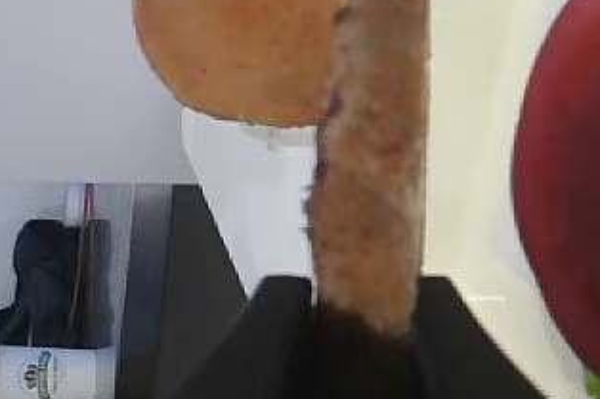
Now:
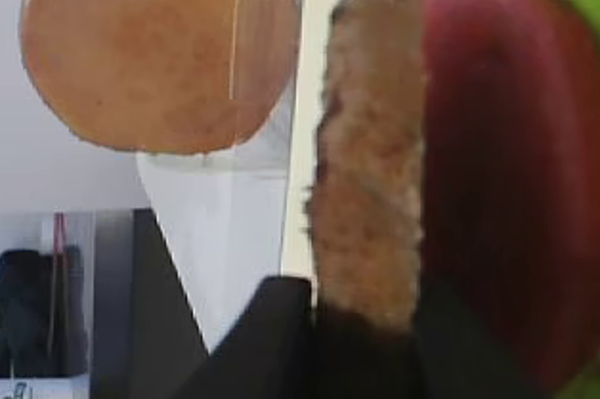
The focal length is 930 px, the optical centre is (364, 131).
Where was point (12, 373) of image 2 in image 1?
[30, 342]
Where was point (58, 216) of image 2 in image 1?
[88, 188]
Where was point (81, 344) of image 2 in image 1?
[104, 317]
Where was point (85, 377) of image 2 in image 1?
[110, 349]
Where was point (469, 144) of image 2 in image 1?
out of view
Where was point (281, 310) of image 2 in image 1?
on the gripper
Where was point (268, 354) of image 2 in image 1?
on the gripper
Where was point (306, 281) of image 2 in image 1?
on the gripper
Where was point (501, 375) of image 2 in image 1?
on the gripper
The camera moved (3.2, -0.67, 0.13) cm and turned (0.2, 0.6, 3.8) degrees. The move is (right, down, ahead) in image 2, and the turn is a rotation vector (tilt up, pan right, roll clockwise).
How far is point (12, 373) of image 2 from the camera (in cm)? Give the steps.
In image 1: (30, 342)
Lens distortion: small
Without the rotation = (30, 342) rotated by (-0.2, -0.6, -3.8) degrees = (34, 368)
Disparity in x = 34 - 12 = 22 px
Pixels from centre = 34 - 364 = -330 px
Depth = (focal length * move right - pixels from centre * move ahead) / disparity = (930 * 3.2 - (-330) * 0.13) / 22 = (2976 - (-42.9)) / 22 = 3018.9 / 22 = 137.2 cm
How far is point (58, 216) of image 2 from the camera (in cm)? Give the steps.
In image 1: (88, 188)
Lens distortion: small
Without the rotation = (88, 188) rotated by (-0.2, -0.6, -3.8) degrees = (82, 210)
Disparity in x = 82 - 58 = 24 px
Pixels from centre = 82 - 364 = -282 px
Depth = (focal length * move right - pixels from centre * move ahead) / disparity = (930 * 3.2 - (-282) * 0.13) / 24 = (2976 - (-36.66)) / 24 = 3012.66 / 24 = 125.5 cm
